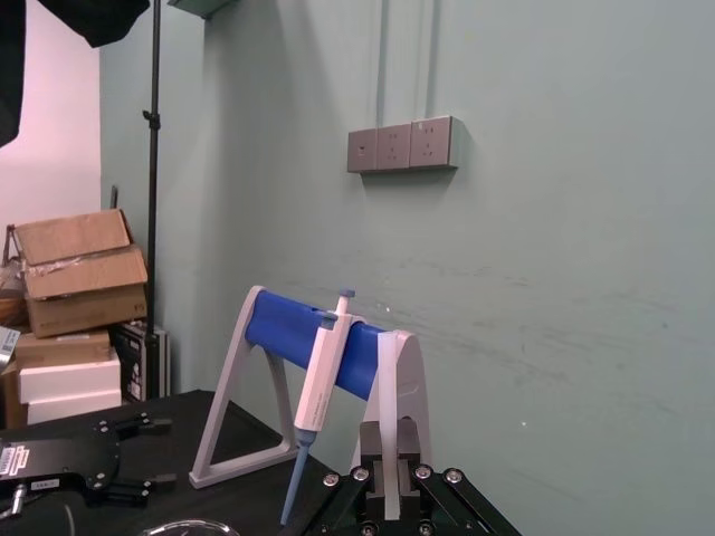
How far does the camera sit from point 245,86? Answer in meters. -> 1.3
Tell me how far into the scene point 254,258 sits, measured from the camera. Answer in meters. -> 1.3
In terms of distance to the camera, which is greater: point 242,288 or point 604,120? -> point 242,288
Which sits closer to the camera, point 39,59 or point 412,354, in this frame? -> point 412,354
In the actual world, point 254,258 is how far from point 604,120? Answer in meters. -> 1.0
